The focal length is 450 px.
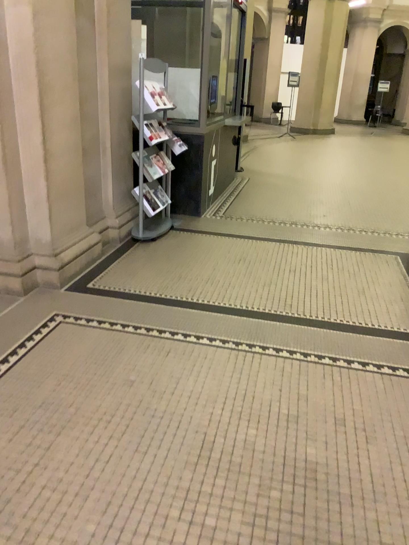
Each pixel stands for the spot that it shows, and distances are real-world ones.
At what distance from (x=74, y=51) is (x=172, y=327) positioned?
6.86 feet

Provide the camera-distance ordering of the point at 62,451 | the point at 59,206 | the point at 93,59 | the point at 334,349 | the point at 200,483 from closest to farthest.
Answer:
the point at 200,483 < the point at 62,451 < the point at 334,349 < the point at 59,206 < the point at 93,59

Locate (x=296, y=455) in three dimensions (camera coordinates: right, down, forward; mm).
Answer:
(389, 797, 1903)

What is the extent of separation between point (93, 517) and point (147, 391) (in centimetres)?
72

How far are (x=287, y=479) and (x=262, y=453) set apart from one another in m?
0.16

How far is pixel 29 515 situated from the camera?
159 cm

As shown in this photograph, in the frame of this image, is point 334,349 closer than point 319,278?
Yes

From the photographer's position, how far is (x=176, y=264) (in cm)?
385

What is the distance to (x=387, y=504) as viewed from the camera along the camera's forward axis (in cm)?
170

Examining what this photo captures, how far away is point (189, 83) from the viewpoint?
4.95 metres

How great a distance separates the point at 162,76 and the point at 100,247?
1.84 meters

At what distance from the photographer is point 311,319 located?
3029mm

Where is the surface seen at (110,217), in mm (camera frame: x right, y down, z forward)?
(-872, -464, 4242)

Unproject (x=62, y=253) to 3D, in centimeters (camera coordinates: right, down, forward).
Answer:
(-106, -10, 337)

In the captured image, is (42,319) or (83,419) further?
(42,319)

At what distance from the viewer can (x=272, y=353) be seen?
104 inches

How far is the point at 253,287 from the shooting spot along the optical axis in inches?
137

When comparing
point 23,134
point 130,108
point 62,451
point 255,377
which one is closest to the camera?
point 62,451

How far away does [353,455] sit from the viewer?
192 cm

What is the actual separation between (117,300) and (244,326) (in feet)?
3.01

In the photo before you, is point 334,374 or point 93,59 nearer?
point 334,374

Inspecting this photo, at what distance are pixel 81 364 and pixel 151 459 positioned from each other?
79 cm

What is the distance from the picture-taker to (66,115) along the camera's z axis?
322cm
